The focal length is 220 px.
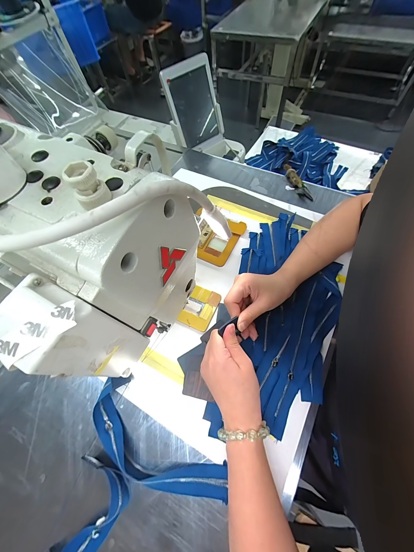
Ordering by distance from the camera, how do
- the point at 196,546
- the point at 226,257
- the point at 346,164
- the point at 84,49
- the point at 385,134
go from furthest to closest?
the point at 385,134 > the point at 84,49 > the point at 346,164 > the point at 226,257 > the point at 196,546

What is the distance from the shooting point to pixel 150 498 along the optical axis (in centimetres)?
26.9

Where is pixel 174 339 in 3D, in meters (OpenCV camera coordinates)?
(-0.053, 0.104, 0.353)

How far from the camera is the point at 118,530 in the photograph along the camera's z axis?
0.261 meters

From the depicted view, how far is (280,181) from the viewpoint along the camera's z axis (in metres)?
0.497

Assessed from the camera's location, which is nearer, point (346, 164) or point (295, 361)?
point (295, 361)

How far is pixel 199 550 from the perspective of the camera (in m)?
0.248

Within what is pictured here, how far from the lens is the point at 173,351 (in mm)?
345

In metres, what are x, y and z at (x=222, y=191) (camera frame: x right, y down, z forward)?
(0.036, -0.194, 0.492)

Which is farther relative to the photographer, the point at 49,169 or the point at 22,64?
the point at 22,64

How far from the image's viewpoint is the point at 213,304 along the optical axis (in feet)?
1.214

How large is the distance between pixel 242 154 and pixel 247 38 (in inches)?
46.98

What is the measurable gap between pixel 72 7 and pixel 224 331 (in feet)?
5.274

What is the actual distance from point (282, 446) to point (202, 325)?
19.3cm

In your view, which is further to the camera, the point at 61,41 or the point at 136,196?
the point at 61,41

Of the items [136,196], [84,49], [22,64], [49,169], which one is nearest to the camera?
[136,196]

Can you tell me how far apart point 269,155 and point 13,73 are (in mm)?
887

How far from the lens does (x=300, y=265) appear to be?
33.6cm

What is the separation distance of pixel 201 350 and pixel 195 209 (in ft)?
0.947

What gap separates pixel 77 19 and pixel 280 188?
1.388 metres

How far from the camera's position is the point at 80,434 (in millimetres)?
306

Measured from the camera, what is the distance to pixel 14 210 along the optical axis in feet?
0.471

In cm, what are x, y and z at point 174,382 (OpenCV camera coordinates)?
(-4.8, 16.1, 32.5)
